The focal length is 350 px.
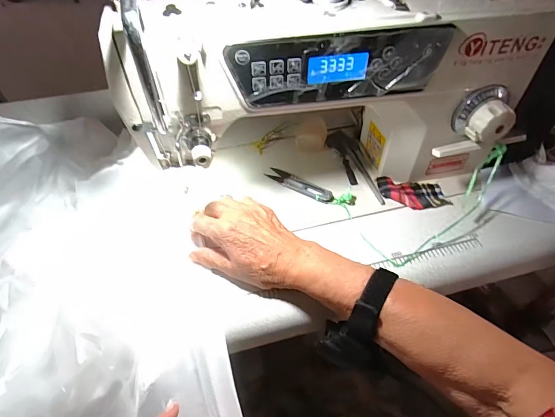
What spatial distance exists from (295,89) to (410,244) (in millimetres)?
214

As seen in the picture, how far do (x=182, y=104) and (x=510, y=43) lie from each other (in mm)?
320

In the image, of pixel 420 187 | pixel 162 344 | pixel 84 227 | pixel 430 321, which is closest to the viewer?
pixel 430 321

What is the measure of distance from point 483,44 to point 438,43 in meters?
0.05

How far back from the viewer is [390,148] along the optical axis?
0.43 meters

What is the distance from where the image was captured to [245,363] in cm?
82.7

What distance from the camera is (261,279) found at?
34.5cm

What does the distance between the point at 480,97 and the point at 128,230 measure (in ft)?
1.32

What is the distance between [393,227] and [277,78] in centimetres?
22.1

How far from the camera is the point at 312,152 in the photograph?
502mm

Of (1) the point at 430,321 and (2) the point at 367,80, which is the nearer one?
(1) the point at 430,321

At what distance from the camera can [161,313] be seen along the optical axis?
13.31 inches

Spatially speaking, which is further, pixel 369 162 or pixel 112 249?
pixel 369 162

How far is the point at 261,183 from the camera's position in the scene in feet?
1.53

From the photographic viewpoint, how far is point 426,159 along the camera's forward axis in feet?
1.43

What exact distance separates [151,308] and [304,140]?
11.69 inches

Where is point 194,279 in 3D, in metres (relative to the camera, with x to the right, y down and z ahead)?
(-0.088, 0.075, 0.375)

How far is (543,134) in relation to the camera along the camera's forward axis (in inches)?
17.53

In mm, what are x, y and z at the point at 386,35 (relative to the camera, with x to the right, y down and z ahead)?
(95, -150, 303)

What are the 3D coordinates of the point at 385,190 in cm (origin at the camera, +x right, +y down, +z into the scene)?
(13.8, -2.2, 44.7)

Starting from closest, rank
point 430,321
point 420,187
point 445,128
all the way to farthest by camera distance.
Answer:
1. point 430,321
2. point 445,128
3. point 420,187

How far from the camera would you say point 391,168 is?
1.476 ft
